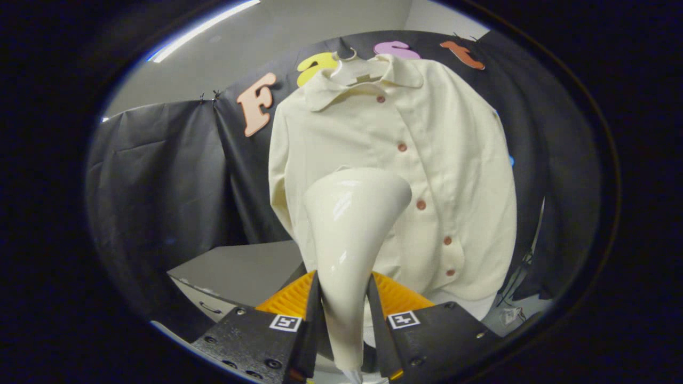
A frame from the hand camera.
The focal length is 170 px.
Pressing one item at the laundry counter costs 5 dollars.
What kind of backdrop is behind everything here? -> A black cloth curtain hangs in front of a pale wall.
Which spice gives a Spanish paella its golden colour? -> Saffron
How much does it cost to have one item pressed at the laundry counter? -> It costs 5 dollars to have one item pressed.
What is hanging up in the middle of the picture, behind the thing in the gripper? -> A cream shirt
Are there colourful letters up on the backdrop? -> Yes, there are colourful letters along the top of the backdrop.
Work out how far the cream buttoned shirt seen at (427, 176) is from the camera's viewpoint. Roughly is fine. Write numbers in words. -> Twenty-two centimetres
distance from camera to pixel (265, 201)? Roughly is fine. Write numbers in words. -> Sixty-seven centimetres
